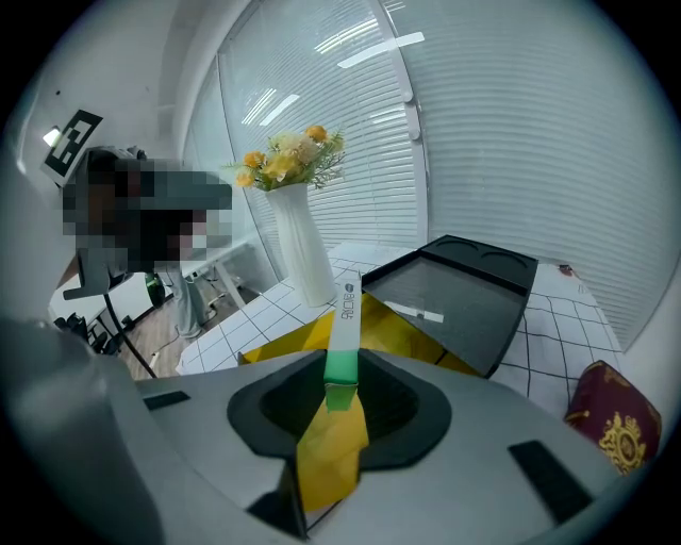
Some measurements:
Q1. What's the length of the vector from the bandage box at x=345, y=320 to point x=276, y=298?
(A) 21.2 cm (B) 31.9 cm (C) 47.9 cm
A1. B

Q2. What's the length of the vector from point x=295, y=258 to point x=310, y=307?
(A) 11.4 cm (B) 6.0 cm
A2. A

Q3. What's the length of the vector from point x=318, y=369 to point x=471, y=340?
(A) 15.4 cm (B) 8.5 cm
A3. A

Q4. What's the length of the vector from point x=376, y=164 to point x=426, y=310?
(A) 81.4 cm (B) 46.9 cm
A4. B

Q5. Looking from the camera, how much further away is point x=295, y=258 than the bandage box at x=345, y=320?
(A) 15.8 cm (B) 23.7 cm (C) 35.7 cm (D) 10.5 cm
A5. A

Q6. Tell me the distance between the camera and point x=276, y=298.
(A) 38.9 cm (B) 58.8 cm
A6. A

Q7. depth of point x=471, y=340
(A) 25.7 cm (B) 13.2 cm
A7. B

